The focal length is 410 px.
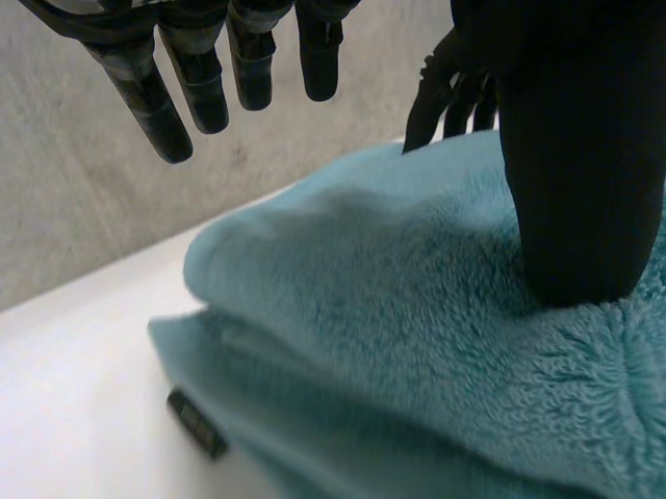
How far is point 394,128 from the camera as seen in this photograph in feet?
2.586

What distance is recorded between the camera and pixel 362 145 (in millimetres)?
748

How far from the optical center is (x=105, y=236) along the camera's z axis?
1.742ft

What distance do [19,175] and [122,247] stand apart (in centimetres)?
13.9

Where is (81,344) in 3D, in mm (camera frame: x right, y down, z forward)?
(-197, 72, 317)

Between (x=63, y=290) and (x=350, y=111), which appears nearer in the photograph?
(x=63, y=290)

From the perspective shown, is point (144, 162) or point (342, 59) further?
point (342, 59)

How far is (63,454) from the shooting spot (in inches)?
8.35

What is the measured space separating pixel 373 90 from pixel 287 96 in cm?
18.0

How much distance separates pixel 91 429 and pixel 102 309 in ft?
0.579

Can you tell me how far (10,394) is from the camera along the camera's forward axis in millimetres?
278

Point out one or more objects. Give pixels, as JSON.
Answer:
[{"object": "small black tag", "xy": [196, 421]}, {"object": "towel", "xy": [395, 344]}]

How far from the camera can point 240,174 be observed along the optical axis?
24.59 inches

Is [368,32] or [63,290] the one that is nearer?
[63,290]

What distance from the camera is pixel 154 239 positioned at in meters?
0.565

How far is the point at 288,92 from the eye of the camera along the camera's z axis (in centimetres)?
65.3

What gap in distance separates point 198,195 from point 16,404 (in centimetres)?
37.5

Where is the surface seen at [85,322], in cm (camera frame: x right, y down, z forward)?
(-22.0, 6.2, 35.9)
